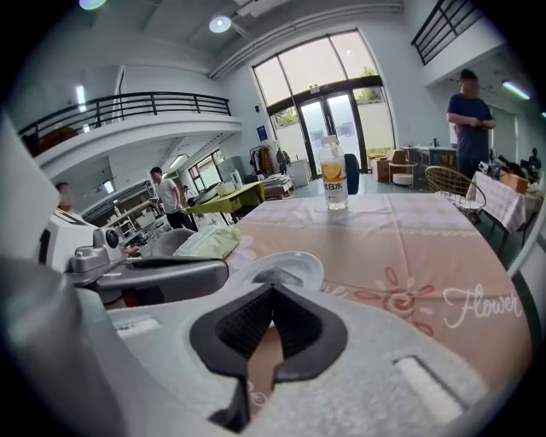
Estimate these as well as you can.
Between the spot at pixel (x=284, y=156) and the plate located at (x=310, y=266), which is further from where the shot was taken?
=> Probably the spot at pixel (x=284, y=156).
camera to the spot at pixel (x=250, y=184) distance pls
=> It's 53.9 inches away.
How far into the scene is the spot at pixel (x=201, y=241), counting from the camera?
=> 10.1 inches or so.
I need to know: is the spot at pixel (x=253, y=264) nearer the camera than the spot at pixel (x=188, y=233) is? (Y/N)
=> Y
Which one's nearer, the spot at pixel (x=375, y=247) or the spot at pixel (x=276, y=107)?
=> the spot at pixel (x=375, y=247)
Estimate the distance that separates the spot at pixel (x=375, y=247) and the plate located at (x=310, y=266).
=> Around 4.8 inches.
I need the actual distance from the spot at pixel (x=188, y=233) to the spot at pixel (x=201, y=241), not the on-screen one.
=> Estimated: 22.2 inches.
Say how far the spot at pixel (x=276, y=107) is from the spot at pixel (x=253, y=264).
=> ~145.9 inches
